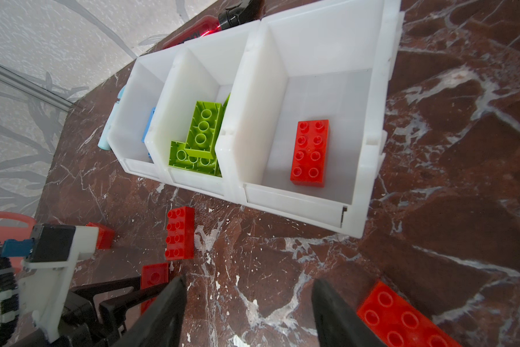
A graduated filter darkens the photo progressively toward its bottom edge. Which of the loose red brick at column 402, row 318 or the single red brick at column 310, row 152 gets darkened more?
the loose red brick

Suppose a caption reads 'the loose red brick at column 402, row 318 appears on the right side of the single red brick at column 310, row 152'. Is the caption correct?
yes

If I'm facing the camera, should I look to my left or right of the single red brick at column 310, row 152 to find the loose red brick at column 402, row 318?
left

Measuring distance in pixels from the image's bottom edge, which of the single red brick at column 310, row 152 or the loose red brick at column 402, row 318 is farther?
the single red brick

